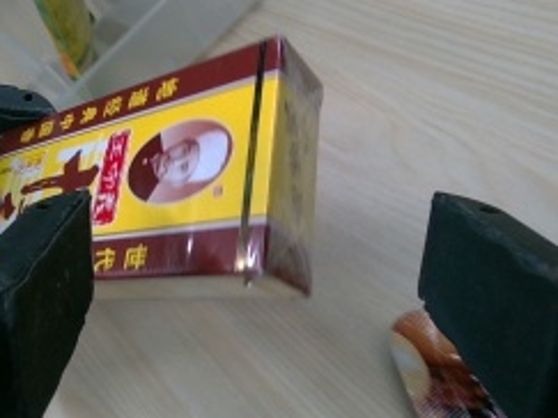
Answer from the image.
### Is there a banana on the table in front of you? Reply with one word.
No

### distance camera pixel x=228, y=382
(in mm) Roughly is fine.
189 mm.

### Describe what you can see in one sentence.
A yellow and maroon box with an oval portrait on it lies on a pale wood-grain surface between my dark gripper fingers, with part of a clear plastic container behind it and a brown patterned object at the lower right.

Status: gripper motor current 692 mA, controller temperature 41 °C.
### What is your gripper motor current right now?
My gripper motor current is 692 mA.

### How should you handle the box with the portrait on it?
I should grip it gently by its sides so the packaging isn't crushed.

